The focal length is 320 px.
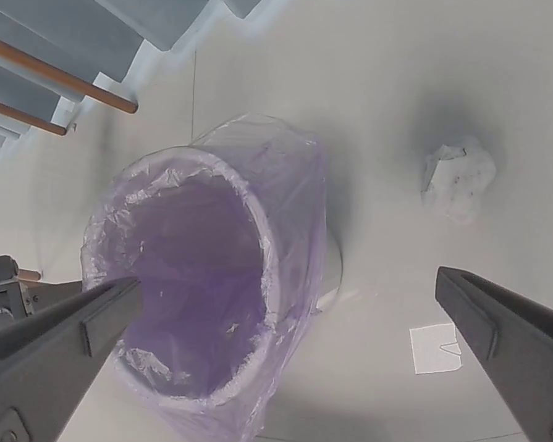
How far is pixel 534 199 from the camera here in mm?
330

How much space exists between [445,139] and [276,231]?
0.960 ft

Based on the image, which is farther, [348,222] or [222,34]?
[222,34]

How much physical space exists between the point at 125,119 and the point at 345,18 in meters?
0.548

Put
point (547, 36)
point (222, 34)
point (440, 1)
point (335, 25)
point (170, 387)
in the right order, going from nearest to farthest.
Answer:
1. point (170, 387)
2. point (547, 36)
3. point (440, 1)
4. point (335, 25)
5. point (222, 34)

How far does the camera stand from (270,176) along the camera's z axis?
0.847 ft

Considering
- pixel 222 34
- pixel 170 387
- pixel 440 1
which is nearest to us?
pixel 170 387

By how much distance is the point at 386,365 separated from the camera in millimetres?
401

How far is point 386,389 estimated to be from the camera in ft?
1.302

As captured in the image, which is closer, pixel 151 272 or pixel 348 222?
pixel 151 272

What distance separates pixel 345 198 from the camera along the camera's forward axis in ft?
1.464

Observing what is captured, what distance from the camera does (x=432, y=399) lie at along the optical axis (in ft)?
1.212

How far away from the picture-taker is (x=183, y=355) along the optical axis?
0.897ft

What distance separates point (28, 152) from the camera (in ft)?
3.123

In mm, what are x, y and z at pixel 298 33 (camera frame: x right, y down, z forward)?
(37, -333, 503)

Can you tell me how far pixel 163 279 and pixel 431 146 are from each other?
365mm

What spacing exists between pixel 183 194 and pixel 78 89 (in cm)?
48.2

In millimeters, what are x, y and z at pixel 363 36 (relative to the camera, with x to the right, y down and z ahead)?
(143, -293, 446)

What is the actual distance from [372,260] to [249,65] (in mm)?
405

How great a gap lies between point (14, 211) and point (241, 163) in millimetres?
1114

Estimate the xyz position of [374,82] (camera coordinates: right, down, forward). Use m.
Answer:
(0.149, -0.203, 0.435)

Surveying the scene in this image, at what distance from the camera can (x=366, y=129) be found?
0.438 m

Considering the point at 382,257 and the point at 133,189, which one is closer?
the point at 133,189
